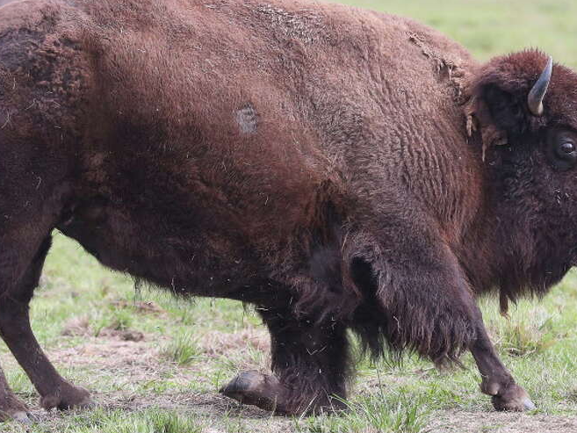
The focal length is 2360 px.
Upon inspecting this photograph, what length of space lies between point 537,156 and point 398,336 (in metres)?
1.22

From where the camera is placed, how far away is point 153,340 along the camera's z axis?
1316 centimetres

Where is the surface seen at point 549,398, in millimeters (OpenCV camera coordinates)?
(1182, 824, 10701)

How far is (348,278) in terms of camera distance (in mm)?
10569

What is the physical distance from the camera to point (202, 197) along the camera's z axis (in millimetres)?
10443

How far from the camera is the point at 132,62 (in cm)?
1032

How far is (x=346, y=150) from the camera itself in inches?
419

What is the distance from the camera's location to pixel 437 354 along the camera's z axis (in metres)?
10.5

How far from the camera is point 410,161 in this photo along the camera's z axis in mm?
10734

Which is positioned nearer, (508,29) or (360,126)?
(360,126)

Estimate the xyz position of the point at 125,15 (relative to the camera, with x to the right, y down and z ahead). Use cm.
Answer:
(-73, -90, 1063)

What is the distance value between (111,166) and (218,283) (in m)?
0.86

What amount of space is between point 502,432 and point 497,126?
1.86m

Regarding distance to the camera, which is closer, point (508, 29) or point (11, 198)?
point (11, 198)

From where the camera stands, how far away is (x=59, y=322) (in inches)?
542

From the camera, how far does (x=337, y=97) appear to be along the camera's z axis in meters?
10.8

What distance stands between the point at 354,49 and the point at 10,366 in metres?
2.65

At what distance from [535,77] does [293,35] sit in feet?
3.79

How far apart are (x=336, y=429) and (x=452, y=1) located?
33127 millimetres

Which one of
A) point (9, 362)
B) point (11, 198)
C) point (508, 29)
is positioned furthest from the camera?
point (508, 29)

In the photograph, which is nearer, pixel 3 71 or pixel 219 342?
pixel 3 71

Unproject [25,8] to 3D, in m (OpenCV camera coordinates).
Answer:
(-1.18, -0.93, 10.57)

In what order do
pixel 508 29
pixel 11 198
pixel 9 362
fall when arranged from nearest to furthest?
pixel 11 198
pixel 9 362
pixel 508 29
